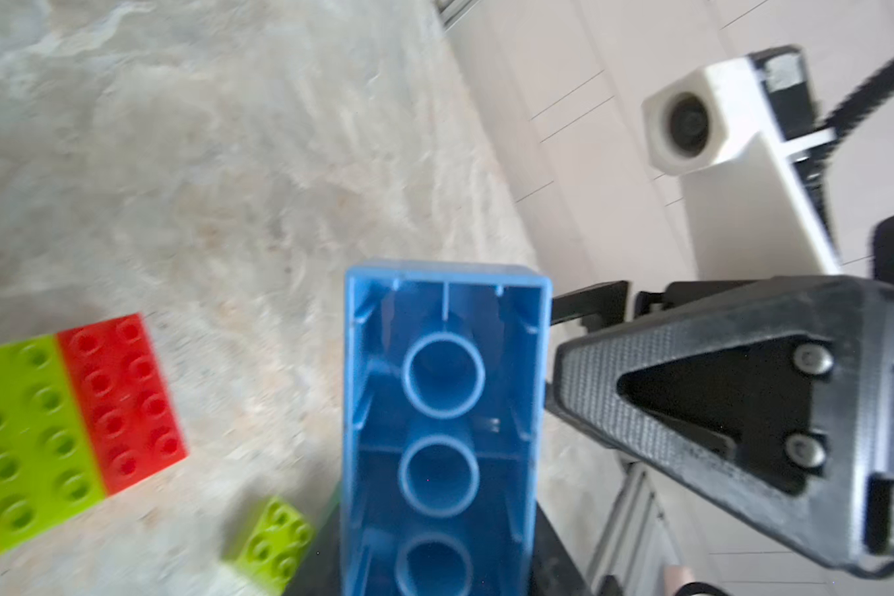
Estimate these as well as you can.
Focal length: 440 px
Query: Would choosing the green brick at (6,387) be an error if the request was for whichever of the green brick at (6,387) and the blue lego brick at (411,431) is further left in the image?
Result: no
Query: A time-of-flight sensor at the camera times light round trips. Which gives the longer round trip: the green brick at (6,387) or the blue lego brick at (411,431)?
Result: the green brick
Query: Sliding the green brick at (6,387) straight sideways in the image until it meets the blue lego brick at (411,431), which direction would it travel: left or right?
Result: right
